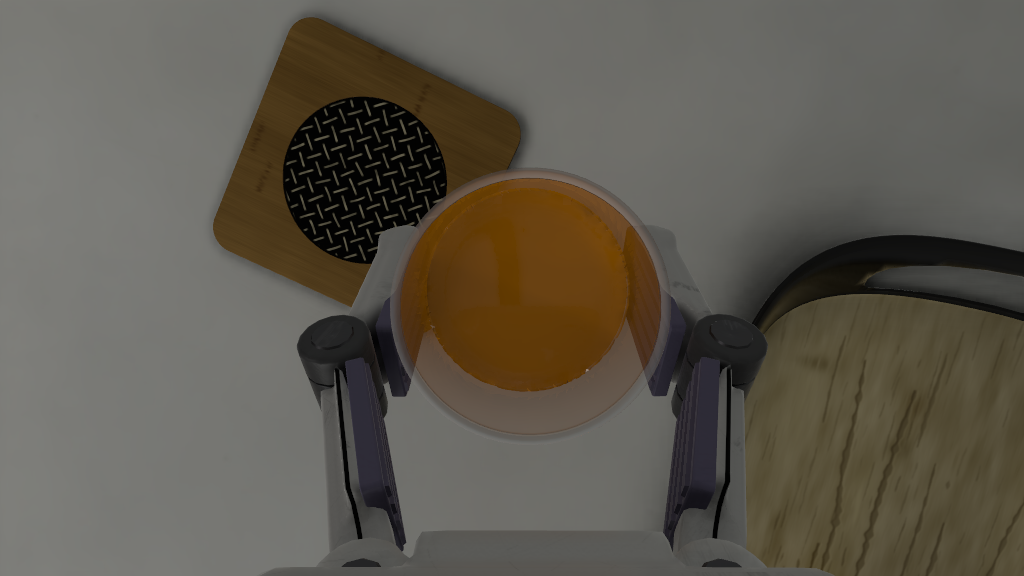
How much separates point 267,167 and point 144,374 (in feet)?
0.487

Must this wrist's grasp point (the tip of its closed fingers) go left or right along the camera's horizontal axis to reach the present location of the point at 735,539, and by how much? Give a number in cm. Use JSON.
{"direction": "right", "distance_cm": 3.1}

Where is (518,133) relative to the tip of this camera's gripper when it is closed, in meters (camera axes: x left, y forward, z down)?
(0.001, 0.130, -0.085)

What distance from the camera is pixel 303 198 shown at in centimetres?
27.1

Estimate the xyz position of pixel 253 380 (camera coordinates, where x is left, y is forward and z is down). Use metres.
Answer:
(0.157, 0.288, 0.056)

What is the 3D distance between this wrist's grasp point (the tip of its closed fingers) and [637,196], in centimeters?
16.3

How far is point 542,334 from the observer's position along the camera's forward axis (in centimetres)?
13.3

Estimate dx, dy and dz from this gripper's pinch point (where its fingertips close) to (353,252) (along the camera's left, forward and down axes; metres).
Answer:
(0.096, 0.138, -0.019)

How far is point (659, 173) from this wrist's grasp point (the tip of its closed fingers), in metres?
0.172

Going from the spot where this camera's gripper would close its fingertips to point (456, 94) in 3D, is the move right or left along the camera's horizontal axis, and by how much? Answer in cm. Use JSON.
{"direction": "left", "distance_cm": 3.5}

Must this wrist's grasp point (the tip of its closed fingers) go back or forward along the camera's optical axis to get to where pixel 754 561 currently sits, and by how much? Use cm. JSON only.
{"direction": "back", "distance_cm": 7.2}

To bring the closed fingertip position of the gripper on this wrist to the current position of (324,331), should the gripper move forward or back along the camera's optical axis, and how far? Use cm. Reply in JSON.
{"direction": "back", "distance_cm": 3.6}

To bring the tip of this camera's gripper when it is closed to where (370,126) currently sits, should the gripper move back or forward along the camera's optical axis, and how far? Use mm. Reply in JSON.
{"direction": "forward", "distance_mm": 130}

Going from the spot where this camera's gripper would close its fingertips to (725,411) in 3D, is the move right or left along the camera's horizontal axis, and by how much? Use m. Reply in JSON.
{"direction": "right", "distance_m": 0.034}

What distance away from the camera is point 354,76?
0.862ft

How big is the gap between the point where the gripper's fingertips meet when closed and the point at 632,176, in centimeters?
16.5

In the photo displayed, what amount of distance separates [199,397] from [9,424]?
119mm

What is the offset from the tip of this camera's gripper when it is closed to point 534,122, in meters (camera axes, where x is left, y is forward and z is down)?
(-0.009, 0.134, -0.093)

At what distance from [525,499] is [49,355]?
302 millimetres

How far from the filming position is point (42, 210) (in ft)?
0.905
